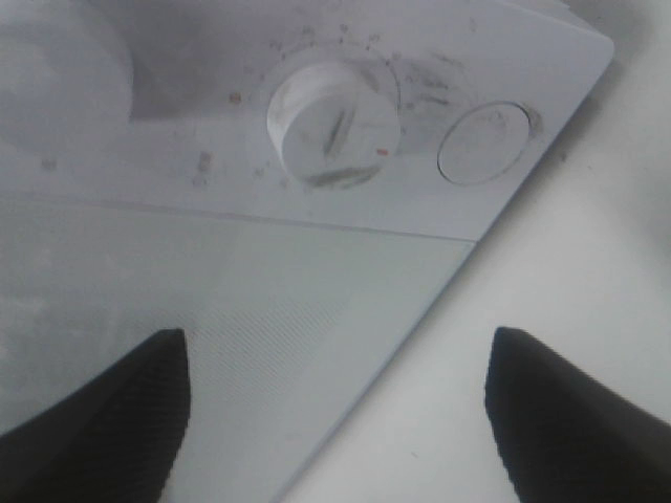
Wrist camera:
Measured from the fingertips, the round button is 4.1 in away.
